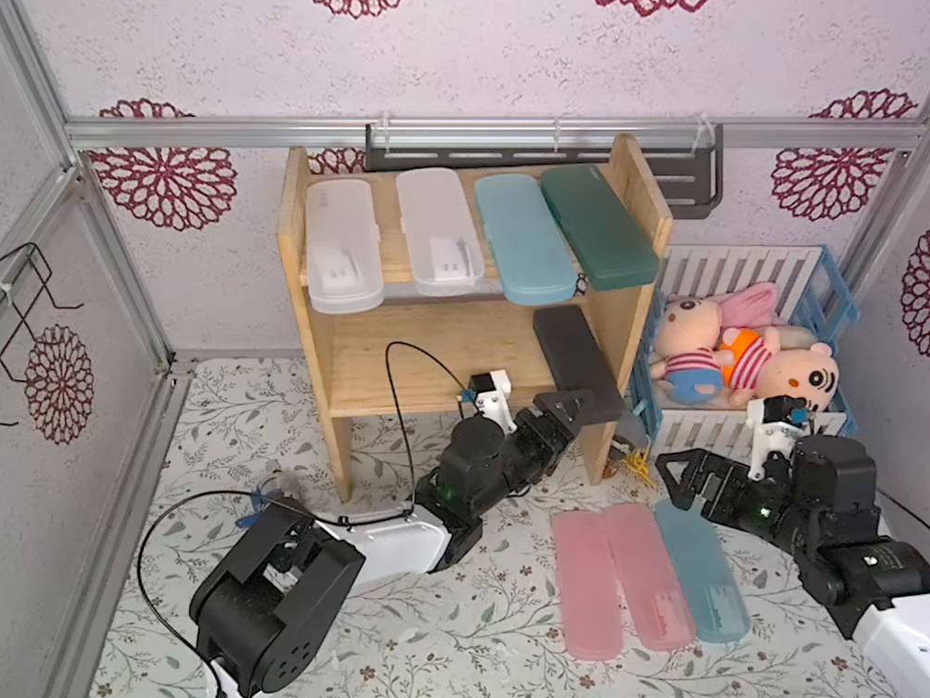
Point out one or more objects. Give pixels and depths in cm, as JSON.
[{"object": "black pencil case", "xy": [587, 389], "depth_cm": 83.7}, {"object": "wooden two-tier shelf", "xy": [631, 171], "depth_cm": 77.3}, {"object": "pink plush doll", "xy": [693, 357], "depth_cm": 105.4}, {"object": "teal pencil case on top", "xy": [535, 267], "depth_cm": 70.3}, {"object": "dark green pencil case", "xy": [611, 251], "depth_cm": 71.3}]
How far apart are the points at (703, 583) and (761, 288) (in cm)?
50.8
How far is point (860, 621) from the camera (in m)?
0.544
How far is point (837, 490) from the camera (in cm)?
57.8
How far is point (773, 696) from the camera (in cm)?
85.8
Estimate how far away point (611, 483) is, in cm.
106.8
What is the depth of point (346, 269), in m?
0.693
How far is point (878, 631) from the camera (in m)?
0.525
